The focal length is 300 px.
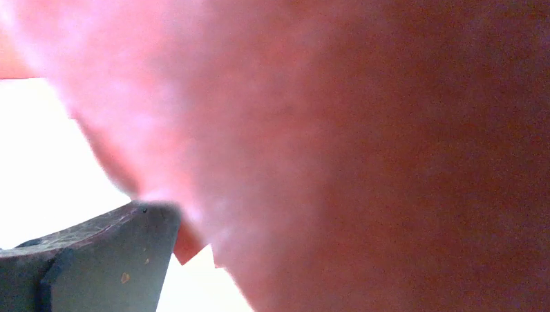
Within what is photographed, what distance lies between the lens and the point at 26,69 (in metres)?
0.155

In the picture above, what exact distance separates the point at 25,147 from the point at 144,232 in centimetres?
11.2

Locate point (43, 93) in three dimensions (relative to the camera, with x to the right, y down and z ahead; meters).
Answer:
(-0.126, -0.034, 0.158)

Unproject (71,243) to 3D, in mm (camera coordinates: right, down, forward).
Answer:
(-51, 22, 73)

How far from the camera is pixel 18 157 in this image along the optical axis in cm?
16.2

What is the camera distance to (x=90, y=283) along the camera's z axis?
0.075 metres

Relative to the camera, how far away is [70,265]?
67 mm

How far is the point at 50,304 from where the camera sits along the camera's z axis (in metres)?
0.063

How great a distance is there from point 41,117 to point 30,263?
0.448 ft

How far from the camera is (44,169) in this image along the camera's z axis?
0.533 ft

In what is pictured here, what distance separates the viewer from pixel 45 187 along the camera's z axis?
0.164 meters

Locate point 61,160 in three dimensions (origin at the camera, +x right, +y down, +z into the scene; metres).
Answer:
(-0.119, 0.002, 0.162)

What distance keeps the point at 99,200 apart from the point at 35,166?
40 millimetres

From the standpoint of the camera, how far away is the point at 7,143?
0.527ft

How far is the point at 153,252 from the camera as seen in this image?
113 millimetres
